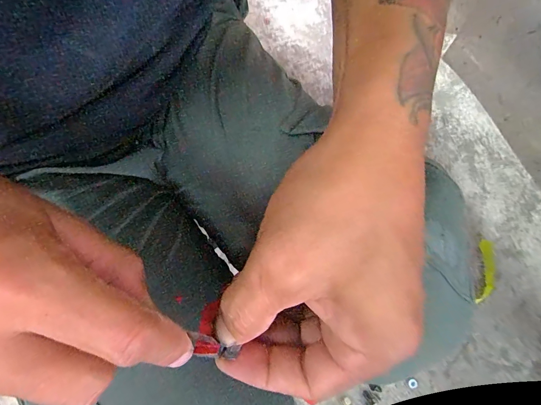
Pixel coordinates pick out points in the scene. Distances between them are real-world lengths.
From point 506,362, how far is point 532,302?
11.9 cm

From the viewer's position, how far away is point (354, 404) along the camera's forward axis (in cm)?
56.0

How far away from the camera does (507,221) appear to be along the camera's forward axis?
63.0 cm

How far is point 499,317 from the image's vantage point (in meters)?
0.60

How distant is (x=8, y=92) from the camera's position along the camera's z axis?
0.768 feet

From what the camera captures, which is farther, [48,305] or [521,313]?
[521,313]

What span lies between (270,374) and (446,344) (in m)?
0.59

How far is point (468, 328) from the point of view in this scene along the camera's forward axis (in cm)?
59.7

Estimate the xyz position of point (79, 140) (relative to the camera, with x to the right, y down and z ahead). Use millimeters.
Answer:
(-151, -49, 261)

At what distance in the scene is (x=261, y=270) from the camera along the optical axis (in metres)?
0.12

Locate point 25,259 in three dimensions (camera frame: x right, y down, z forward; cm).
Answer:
(-7.3, 1.7, 9.8)

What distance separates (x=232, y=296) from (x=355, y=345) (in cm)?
4.9

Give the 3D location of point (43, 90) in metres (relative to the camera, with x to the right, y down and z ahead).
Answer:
(-0.169, -0.084, 0.245)

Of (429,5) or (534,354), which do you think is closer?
(429,5)

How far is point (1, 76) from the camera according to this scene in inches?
9.05

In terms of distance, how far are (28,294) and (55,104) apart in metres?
0.21

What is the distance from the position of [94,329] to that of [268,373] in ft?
0.24

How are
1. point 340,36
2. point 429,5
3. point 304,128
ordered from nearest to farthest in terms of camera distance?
point 429,5 < point 340,36 < point 304,128

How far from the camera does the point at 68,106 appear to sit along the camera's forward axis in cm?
25.4

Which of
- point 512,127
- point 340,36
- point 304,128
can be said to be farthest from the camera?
point 512,127

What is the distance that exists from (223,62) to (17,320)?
227 mm

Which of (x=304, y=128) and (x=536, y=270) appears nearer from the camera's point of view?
(x=304, y=128)

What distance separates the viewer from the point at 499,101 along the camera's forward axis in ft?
1.58
